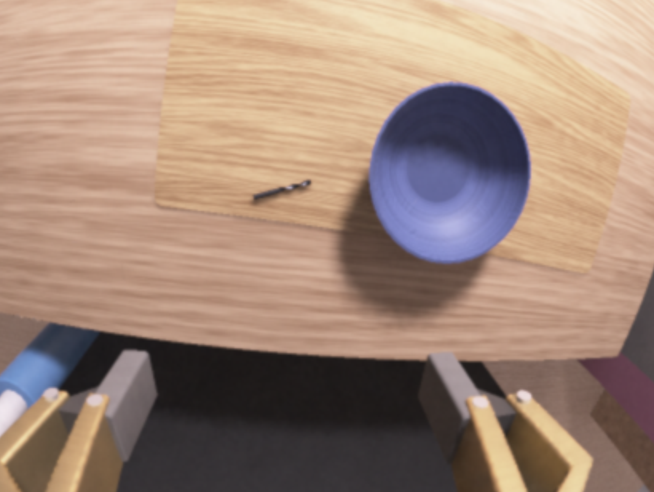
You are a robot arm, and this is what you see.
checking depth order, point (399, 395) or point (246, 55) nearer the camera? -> point (246, 55)
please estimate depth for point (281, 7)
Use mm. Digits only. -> 304
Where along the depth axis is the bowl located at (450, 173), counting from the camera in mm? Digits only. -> 372
